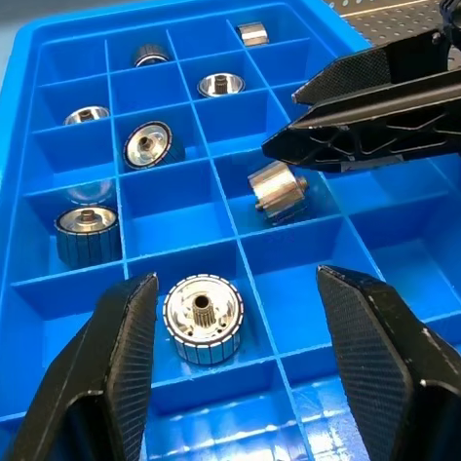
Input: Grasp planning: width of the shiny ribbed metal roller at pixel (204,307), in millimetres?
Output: approx. 33 mm
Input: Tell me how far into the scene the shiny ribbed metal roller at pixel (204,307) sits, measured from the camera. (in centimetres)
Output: approx. 16.8 cm
